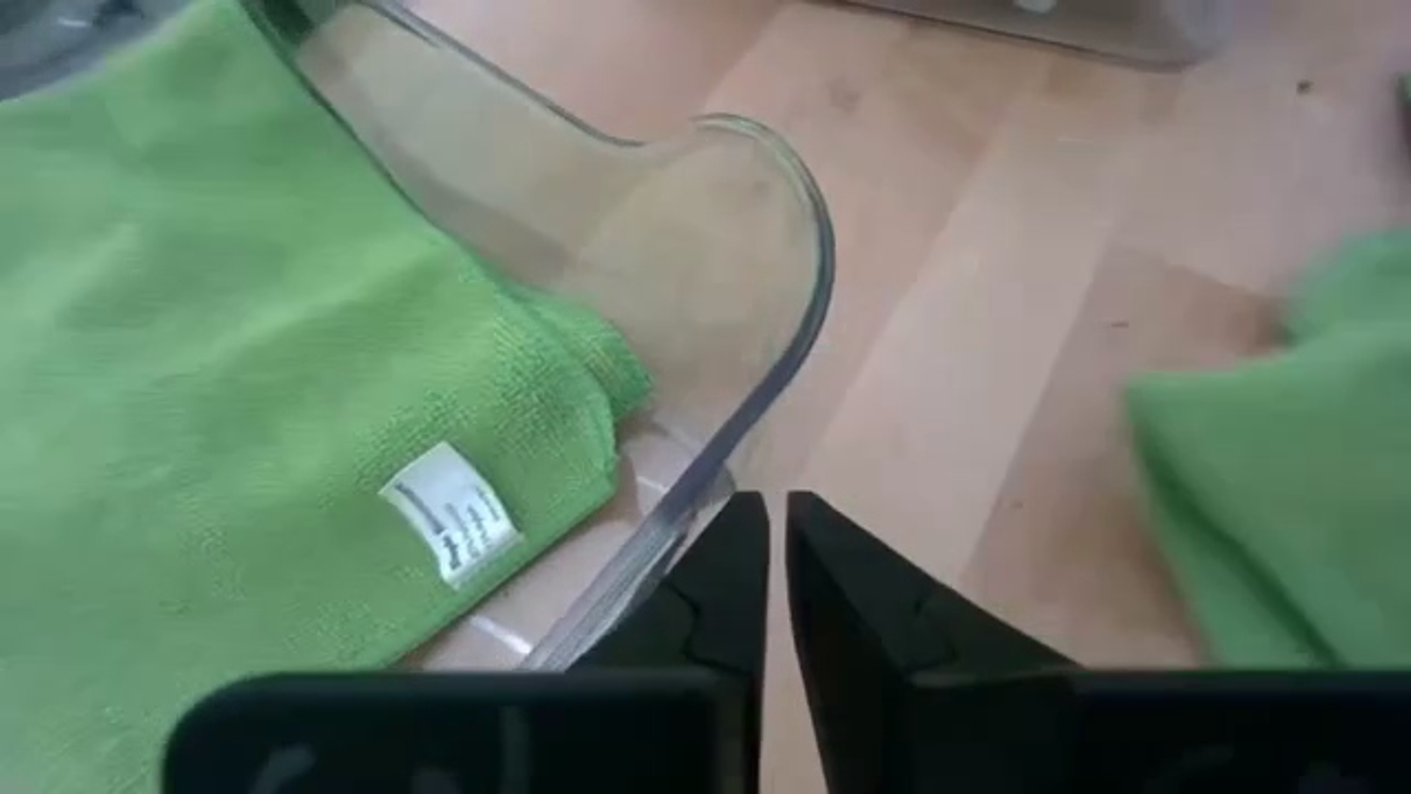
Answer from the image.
Someone directly behind the camera, looking where it looks, wants to face the white tag near 437,488. Should they turn left or right?

left

From the camera's own point of view, is the white tag near 437,488 toward its left or right?

left

